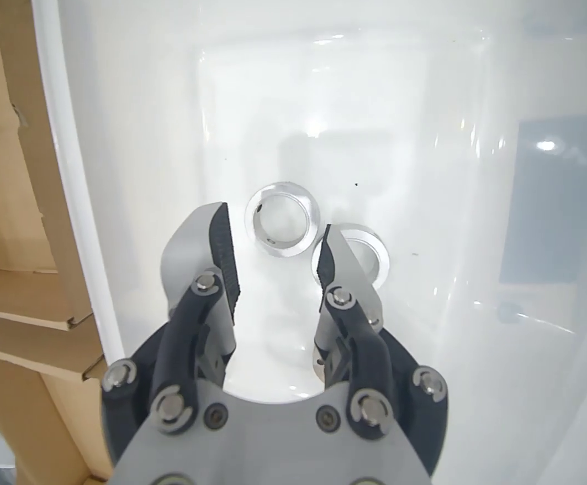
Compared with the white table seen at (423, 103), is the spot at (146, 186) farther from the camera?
Yes
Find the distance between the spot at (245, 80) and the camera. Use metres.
About 0.161 m
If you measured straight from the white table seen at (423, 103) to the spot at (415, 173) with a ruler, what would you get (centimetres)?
About 3.9 cm
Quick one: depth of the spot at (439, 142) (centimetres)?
About 15.6 cm
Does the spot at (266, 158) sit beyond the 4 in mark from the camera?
Yes
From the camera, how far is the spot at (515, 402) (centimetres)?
About 20.9 cm
